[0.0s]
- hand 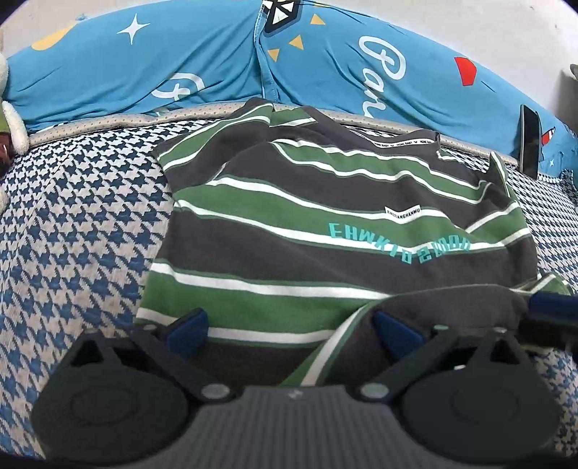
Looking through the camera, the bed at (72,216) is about 0.179 m away.
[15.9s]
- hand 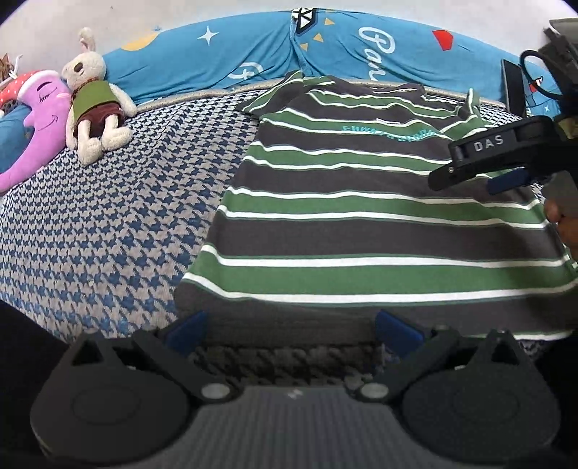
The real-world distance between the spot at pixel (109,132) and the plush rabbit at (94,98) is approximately 0.134 m.
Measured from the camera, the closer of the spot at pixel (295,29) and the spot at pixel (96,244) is the spot at pixel (96,244).
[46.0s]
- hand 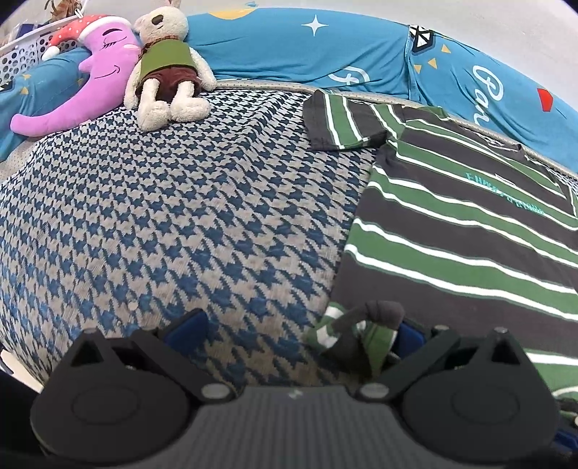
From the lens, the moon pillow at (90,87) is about 0.323 m away.
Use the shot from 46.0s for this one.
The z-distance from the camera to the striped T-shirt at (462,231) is 0.214 m.
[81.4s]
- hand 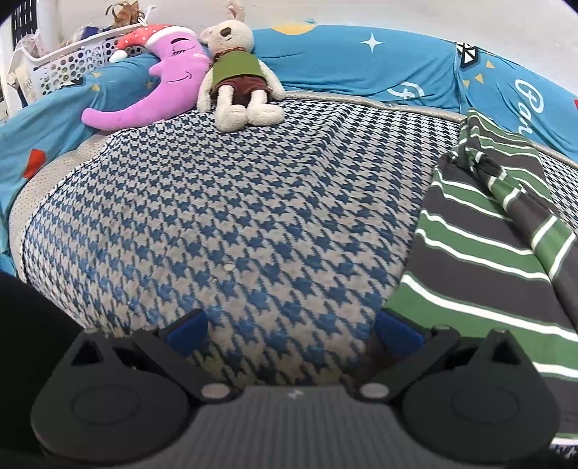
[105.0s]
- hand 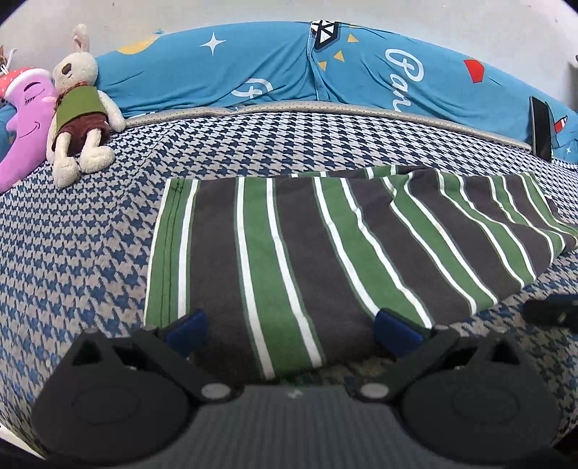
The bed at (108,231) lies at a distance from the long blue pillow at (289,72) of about 0.399 m.
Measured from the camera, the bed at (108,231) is 0.219 m away.
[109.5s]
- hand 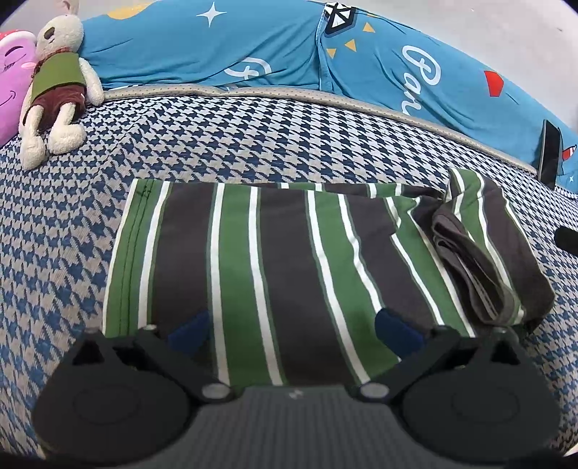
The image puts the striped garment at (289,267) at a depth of 0.182 m.
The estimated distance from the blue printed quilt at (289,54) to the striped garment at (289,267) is 0.363 m.
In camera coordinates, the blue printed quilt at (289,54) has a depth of 0.349 m.
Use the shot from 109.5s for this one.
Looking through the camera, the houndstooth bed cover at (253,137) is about 0.283 m away.
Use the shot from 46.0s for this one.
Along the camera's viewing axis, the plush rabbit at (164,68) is 0.343 m out.
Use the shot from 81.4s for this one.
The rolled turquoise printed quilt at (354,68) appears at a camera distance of 0.461 m.
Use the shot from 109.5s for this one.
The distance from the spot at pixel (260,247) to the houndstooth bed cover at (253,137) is 0.157 m.
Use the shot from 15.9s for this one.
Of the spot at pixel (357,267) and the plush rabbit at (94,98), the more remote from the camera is the plush rabbit at (94,98).
